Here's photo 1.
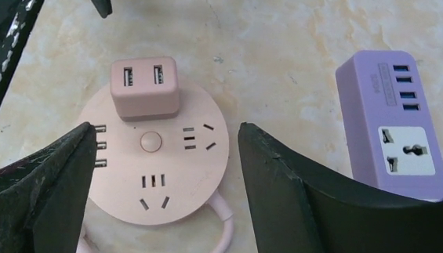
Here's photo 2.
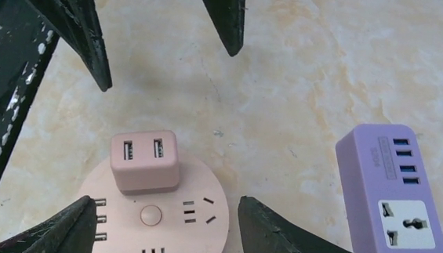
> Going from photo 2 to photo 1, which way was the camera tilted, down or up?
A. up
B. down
B
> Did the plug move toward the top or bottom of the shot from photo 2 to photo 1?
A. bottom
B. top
B
